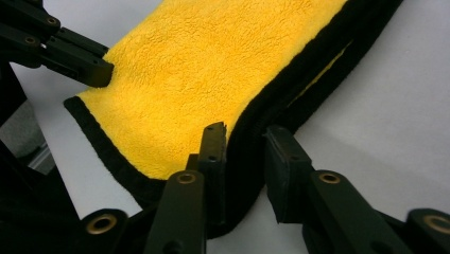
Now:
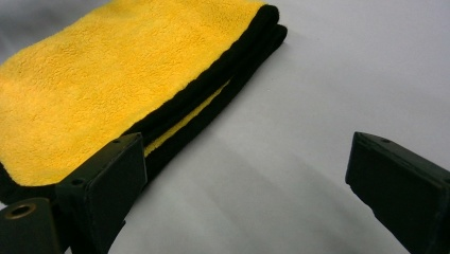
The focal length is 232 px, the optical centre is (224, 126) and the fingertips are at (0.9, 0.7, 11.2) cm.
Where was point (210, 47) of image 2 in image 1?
[321, 10]
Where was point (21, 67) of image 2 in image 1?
[116, 66]
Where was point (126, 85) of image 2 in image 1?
[231, 69]
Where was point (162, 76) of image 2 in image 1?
[272, 53]
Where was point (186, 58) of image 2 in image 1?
[294, 29]
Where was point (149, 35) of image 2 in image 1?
[241, 9]
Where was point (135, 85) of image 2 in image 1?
[240, 67]
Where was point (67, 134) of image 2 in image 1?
[179, 130]
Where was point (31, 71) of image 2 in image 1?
[126, 69]
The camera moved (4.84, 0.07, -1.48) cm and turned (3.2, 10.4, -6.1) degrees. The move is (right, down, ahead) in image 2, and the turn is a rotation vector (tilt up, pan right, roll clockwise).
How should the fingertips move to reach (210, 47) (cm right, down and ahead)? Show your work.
In image 1: (321, 10)
Lens distortion: small
With the camera's turn undone = (321, 10) rotated by (-3.2, -10.4, 6.1) degrees = (283, 40)
Disparity in x = 283 - 210 = 73 px
Pixels from centre = 283 - 224 = 59 px
Depth = (focal length * move right - pixels from centre * move ahead) / disparity = (232 * 4.84 - 59 * (-1.48)) / 73 = (1122.88 - (-87.32)) / 73 = 1210.2 / 73 = 16.6 cm
Right of the camera = (x - centre x) * depth / focal length = (210 - 224) * 16.6 / 232 = -1.0 cm
Down from the camera = (y - centre y) * depth / focal length = (47 - 126) * 16.6 / 232 = -5.7 cm
From the fingertips = (right, down, depth) - fingertips = (-1.0, -5.7, 16.6) - (0.9, 0.7, 11.2) = (-1.9, -6.4, 5.4) cm
Would the fingertips close on that exact spot? no
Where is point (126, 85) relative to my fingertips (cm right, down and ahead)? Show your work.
In image 1: (231, 69)
Lens distortion: small
With the camera's turn undone = (231, 69) rotated by (-3.2, -10.4, 6.1) degrees = (194, 81)
Disparity in x = 194 - 126 = 68 px
Pixels from centre = 194 - 224 = -30 px
Depth = (focal length * move right - pixels from centre * move ahead) / disparity = (232 * 4.84 - (-30) * (-1.48)) / 68 = (1122.88 - 44.4) / 68 = 1078.48 / 68 = 15.9 cm
Right of the camera = (x - centre x) * depth / focal length = (126 - 224) * 15.9 / 232 = -6.7 cm
Down from the camera = (y - centre y) * depth / focal length = (85 - 126) * 15.9 / 232 = -2.8 cm
From the fingertips = (right, down, depth) - fingertips = (-6.7, -2.8, 15.9) - (0.9, 0.7, 11.2) = (-7.6, -3.5, 4.7) cm
Would the fingertips close on that exact spot? no
